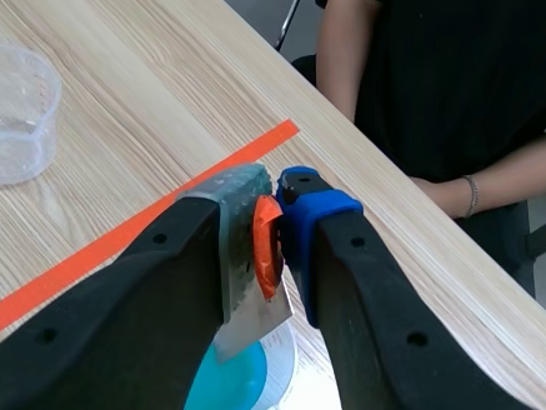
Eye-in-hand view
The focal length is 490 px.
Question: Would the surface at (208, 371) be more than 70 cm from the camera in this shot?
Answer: No.

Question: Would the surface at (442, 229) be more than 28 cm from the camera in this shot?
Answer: Yes.

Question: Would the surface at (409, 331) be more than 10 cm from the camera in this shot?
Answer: No.

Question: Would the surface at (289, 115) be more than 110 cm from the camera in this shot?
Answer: No.

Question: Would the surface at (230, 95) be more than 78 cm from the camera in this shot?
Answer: No.

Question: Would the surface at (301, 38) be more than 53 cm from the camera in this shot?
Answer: Yes.

